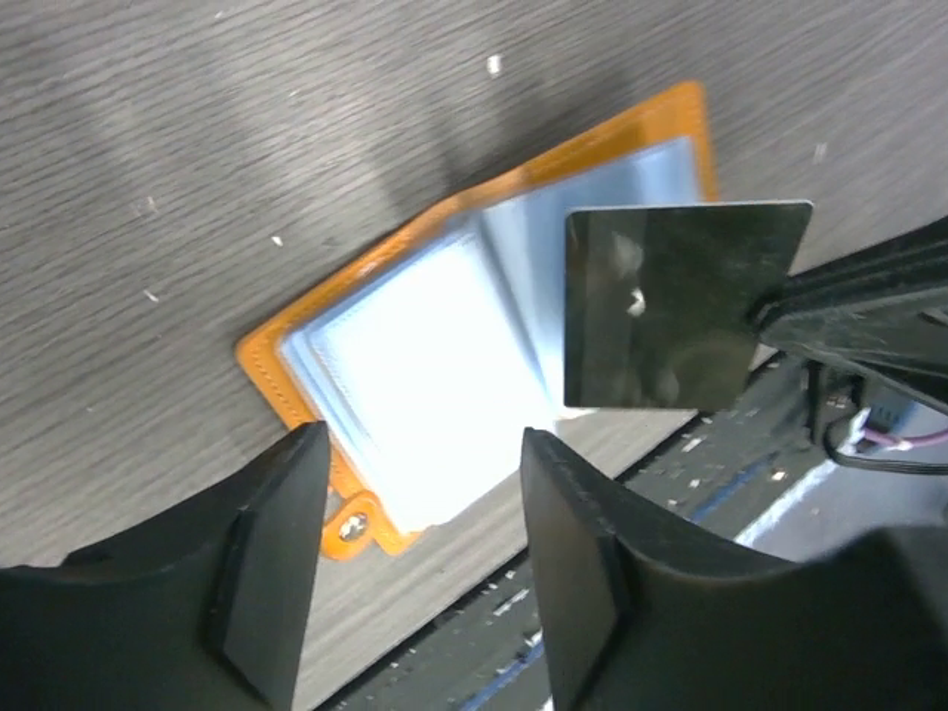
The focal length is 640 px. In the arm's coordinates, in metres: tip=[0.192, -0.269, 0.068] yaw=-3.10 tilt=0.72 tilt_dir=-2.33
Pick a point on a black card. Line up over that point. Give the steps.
Black card: at (676, 270)
Where the gripper would land: (345, 374)
Offset right in the image ≈ 0.067 m
Offset up in the image ≈ 0.033 m
Image right, in the arm's axes = (cos(yaw), sin(yaw)) = (cos(-3.10), sin(-3.10)) = (-0.999, -0.042)
Image up, in the arm's axes = (-sin(yaw), cos(yaw)) = (0.042, -0.999)
Move = offset right × image right + offset up × image up = 0.067 × (-0.999, -0.042) + 0.033 × (0.042, -0.999) = (-0.066, -0.036) m
Goal = tip + move = (0.192, -0.269) + (-0.066, -0.036) = (0.126, -0.305) m
Length of the move = √((-0.066)² + (-0.036)²) = 0.075 m
Already lined up (within 0.02 m)? 0.075 ≥ 0.02, so no
